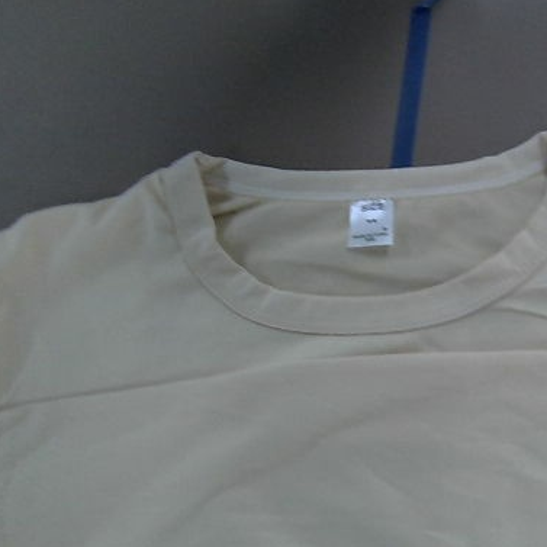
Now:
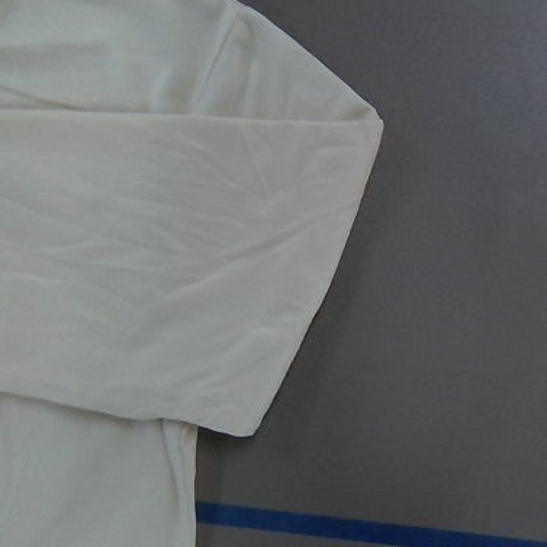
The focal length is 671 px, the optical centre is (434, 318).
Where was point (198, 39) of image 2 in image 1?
out of view
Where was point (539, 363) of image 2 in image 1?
out of view
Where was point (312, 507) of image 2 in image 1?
out of view
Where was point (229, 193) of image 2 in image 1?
out of view
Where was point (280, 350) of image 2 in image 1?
out of view
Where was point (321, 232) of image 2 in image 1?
out of view
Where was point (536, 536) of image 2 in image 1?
out of view
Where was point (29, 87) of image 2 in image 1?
out of view
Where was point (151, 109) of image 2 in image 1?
out of view
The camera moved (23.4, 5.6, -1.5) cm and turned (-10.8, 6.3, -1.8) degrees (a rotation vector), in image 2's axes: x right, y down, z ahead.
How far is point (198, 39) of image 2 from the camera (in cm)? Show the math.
In image 1: out of view, so can't triangulate
Depth ~ 31.6 cm
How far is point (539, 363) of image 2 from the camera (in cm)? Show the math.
In image 1: out of view, so can't triangulate
Depth ~ 31.5 cm
